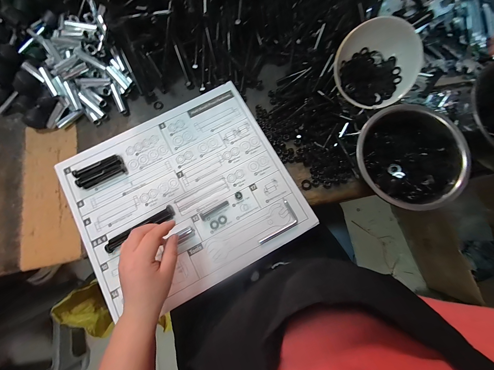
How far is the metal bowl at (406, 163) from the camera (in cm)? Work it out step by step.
Opposite edges: (356, 157), (471, 157)
Physical size ≈ 19.4 cm
Apparent size = 471 - 356 = 115 px
Focal length ≈ 220 px
Distance from the camera = focal length × physical size / apparent size = 220 × 19.4 / 115 = 37.1 cm
